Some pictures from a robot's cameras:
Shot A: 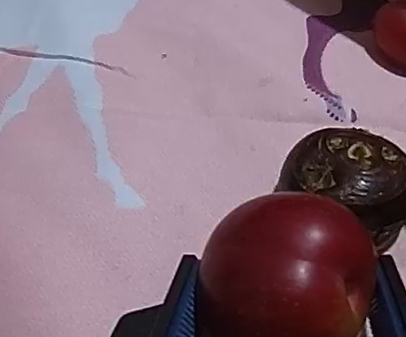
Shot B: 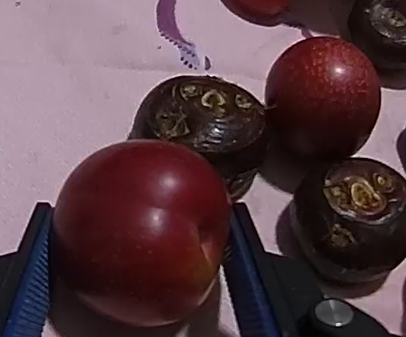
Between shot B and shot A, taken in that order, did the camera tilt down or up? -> Up.
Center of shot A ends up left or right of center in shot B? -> Left.
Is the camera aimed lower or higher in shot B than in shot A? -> Lower.
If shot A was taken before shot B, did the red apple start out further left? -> No.
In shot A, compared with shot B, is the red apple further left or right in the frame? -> Right.
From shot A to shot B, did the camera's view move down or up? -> Down.
